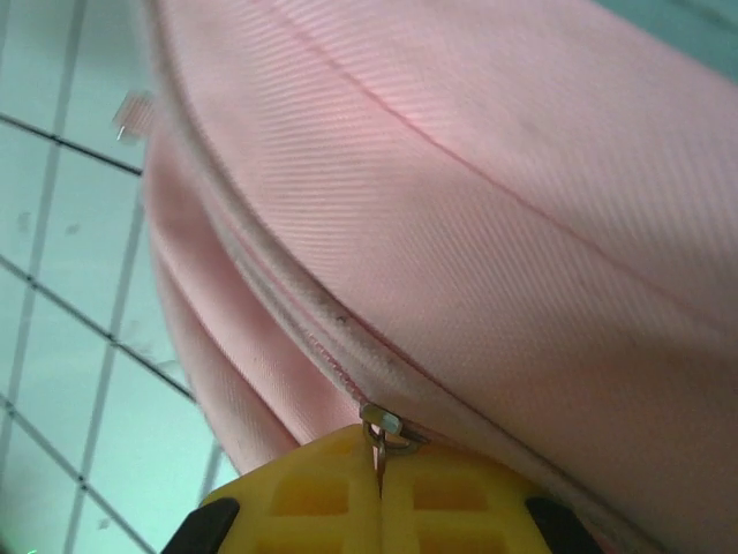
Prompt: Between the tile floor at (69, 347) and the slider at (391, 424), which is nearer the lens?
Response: the slider

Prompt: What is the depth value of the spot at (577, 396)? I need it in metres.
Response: 0.077 metres

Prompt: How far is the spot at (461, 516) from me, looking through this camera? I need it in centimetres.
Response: 5.9 centimetres

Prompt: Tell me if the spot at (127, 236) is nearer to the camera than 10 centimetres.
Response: no

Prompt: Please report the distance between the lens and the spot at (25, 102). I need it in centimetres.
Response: 31.6 centimetres

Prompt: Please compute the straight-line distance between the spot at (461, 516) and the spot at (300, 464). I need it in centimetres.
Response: 2.7 centimetres

